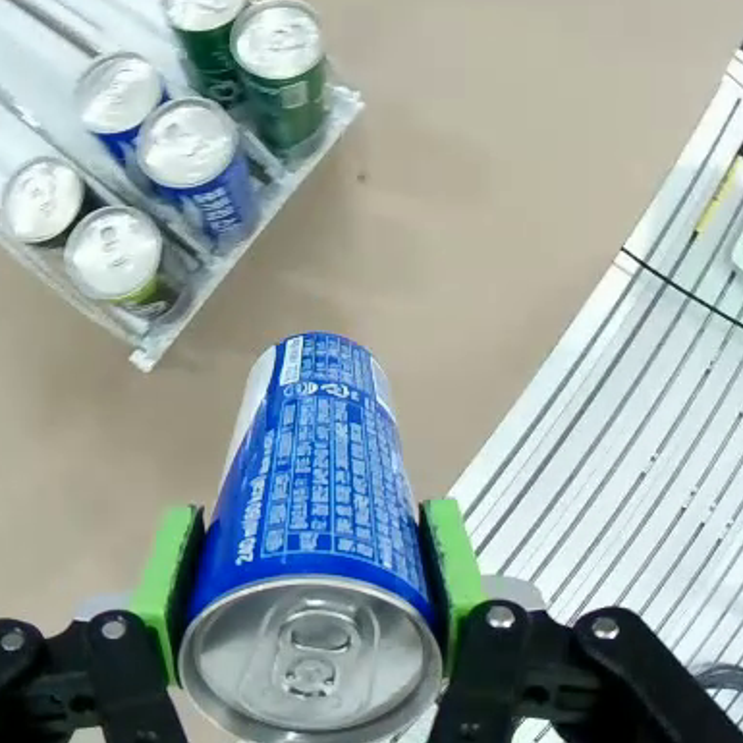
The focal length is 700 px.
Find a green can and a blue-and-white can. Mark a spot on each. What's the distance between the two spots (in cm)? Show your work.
Green can: pixel (278, 39), depth ≈ 36.2 cm
Blue-and-white can: pixel (192, 159), depth ≈ 35.5 cm
Gap across the image ≈ 8.3 cm
Depth gap = 36.2 - 35.5 = 0.7 cm
Straight-line distance = √(gap across the image² + depth gap²) = √(8.3² + 0.7²) = 8.3 cm
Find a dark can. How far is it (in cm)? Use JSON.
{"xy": [47, 199], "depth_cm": 37.0}
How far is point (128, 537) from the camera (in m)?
0.469
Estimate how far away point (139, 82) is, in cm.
36.1
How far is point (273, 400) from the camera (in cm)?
17.5
